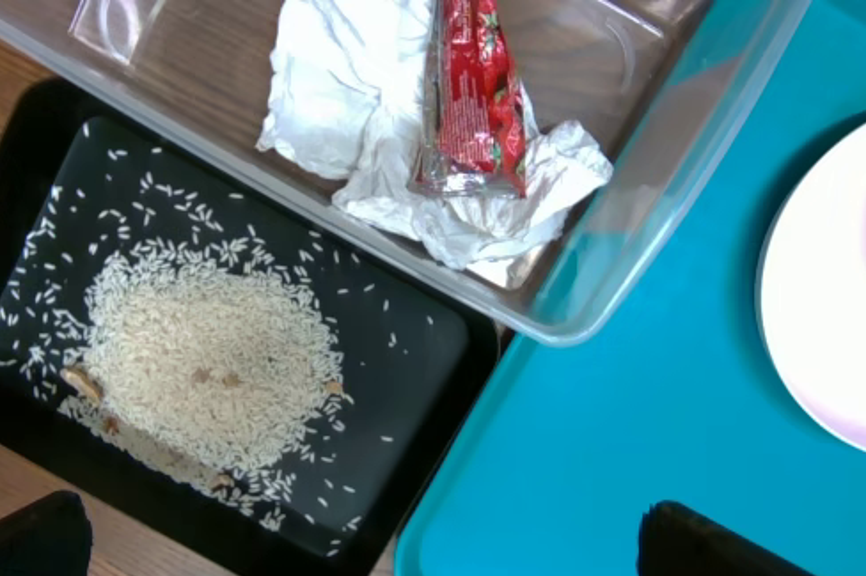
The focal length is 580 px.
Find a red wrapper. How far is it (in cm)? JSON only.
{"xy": [469, 162], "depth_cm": 25.7}
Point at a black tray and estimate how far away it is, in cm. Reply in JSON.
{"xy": [291, 569], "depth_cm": 33.2}
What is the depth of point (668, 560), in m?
0.088
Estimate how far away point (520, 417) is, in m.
0.324
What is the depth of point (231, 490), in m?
0.338
